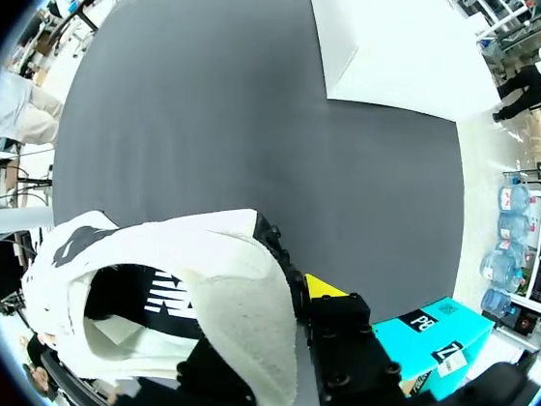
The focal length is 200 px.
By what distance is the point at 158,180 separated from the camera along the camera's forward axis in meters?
0.285

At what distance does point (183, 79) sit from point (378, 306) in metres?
0.524

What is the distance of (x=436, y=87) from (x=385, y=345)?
398mm

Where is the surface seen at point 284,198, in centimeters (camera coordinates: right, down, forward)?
(2.0, -0.6, 28.4)

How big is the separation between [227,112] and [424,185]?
0.351 m

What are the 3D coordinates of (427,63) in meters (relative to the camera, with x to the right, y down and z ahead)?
(0.177, -0.164, 0.139)

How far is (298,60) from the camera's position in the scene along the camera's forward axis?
0.276 m

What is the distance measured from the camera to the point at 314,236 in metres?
0.286

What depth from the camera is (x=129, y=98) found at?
28.1 centimetres

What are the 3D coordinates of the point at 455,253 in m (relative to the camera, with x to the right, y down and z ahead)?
(0.387, 0.111, 0.285)

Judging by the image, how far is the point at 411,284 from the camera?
0.946 feet

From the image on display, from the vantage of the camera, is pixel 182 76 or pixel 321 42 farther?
pixel 182 76

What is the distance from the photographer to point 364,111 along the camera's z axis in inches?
10.92

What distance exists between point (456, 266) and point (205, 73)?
626mm

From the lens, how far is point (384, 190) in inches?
11.11

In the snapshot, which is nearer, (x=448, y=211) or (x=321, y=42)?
(x=321, y=42)

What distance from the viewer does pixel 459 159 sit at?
0.278 m

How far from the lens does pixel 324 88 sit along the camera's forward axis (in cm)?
27.7

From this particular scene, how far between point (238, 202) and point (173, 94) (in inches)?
8.60

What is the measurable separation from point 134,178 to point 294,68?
31.8 cm
